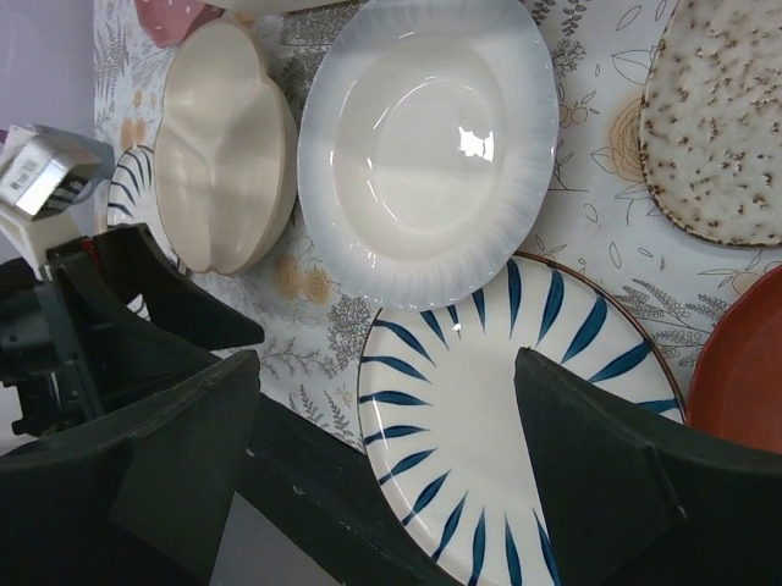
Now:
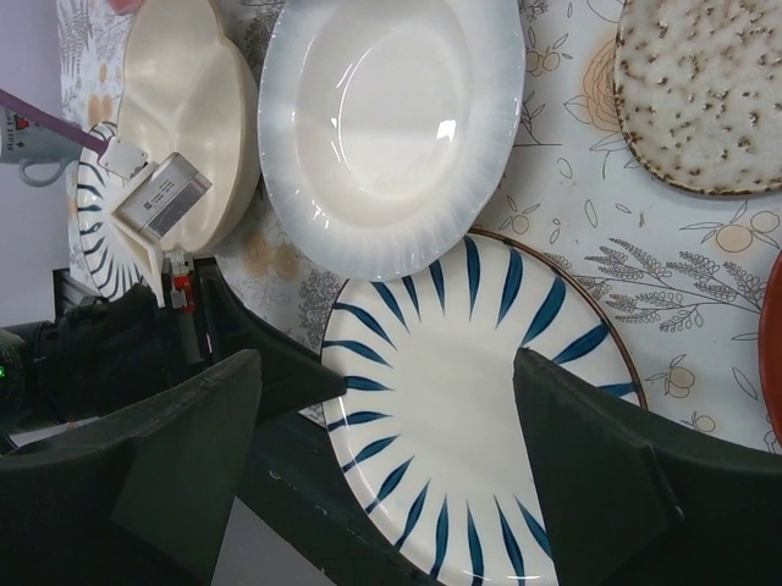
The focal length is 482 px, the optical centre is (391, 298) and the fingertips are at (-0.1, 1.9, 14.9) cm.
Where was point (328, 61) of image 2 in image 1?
[366, 104]
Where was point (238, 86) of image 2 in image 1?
[279, 121]
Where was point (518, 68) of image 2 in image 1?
[552, 124]
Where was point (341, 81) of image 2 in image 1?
[378, 123]
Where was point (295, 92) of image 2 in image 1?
[334, 131]
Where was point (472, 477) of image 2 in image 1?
[509, 490]
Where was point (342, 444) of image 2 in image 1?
[379, 457]
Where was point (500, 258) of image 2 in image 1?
[542, 279]
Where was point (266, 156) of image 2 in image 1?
[304, 189]
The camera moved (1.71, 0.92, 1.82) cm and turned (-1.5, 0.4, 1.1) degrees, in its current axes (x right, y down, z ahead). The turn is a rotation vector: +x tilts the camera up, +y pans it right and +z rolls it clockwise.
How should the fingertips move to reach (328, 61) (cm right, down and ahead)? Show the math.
Same point in image 1: (366, 104)
Lens distortion: small
Corrected for the turn = (366, 104) rotated by (1.5, -0.4, -1.1) degrees = (358, 90)
Parallax in x = 358 - 328 = 30 px
Pixels from centre = 358 - 391 = -33 px
Depth = (focal length * move right - pixels from centre * move ahead) / parallax = (482 * 1.71 - (-33) * 1.82) / 30 = (824.22 - (-60.06)) / 30 = 884.28 / 30 = 29.5 cm
Right of the camera = (x - centre x) * depth / focal length = (328 - 391) * 29.5 / 482 = -3.9 cm
Down from the camera = (y - centre y) * depth / focal length = (61 - 298) * 29.5 / 482 = -14.5 cm
From the fingertips = (right, down, depth) - fingertips = (-3.9, -14.5, 29.5) - (-0.1, 1.9, 14.9) = (-3.8, -16.4, 14.6) cm
Between the fingers? no
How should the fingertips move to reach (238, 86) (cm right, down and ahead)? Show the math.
Same point in image 1: (279, 121)
Lens distortion: small
Corrected for the turn = (279, 121) rotated by (1.5, -0.4, -1.1) degrees = (271, 108)
Parallax in x = 271 - 238 = 33 px
Pixels from centre = 271 - 391 = -120 px
Depth = (focal length * move right - pixels from centre * move ahead) / parallax = (482 * 1.71 - (-120) * 1.82) / 33 = (824.22 - (-218.4)) / 33 = 1042.62 / 33 = 31.6 cm
Right of the camera ~ -10.1 cm
Down from the camera ~ -14.0 cm
From the fingertips = (right, down, depth) - fingertips = (-10.1, -14.0, 31.6) - (-0.1, 1.9, 14.9) = (-10.0, -15.9, 16.7) cm
Between the fingers? no
